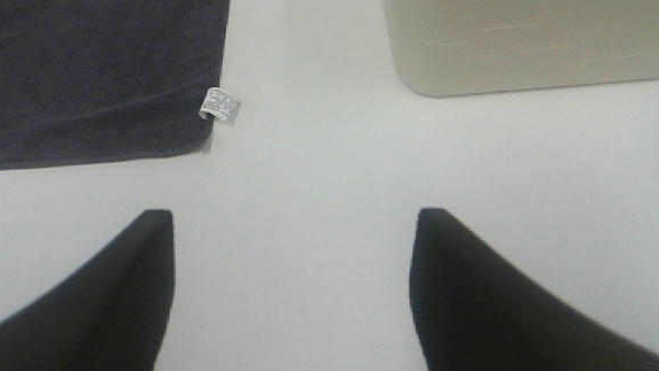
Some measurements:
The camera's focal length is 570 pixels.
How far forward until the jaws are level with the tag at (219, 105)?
approximately 0.343 m
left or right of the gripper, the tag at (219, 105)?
left
